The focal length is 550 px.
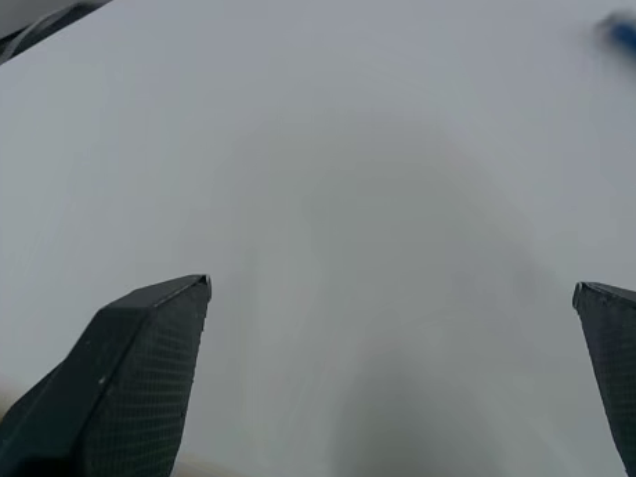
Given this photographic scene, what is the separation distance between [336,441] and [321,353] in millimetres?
22

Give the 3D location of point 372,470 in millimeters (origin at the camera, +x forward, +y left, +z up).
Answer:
(112, -12, -49)

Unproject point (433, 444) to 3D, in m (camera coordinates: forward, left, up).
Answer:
(0.113, -0.025, -0.045)

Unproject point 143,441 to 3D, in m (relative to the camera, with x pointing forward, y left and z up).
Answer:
(0.072, 0.023, -0.027)

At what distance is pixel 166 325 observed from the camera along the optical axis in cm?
8.2

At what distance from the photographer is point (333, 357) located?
12.9 cm

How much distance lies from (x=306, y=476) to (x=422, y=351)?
39mm

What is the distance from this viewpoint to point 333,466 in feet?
0.37

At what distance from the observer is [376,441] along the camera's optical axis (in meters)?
0.12

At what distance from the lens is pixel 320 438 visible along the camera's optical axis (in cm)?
11.7

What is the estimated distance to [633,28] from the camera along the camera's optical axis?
9.66 inches

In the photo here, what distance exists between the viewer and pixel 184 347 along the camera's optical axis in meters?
0.09

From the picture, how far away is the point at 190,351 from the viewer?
0.10 meters

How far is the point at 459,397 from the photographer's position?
11.8 centimetres

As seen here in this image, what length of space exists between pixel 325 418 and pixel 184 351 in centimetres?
4.2
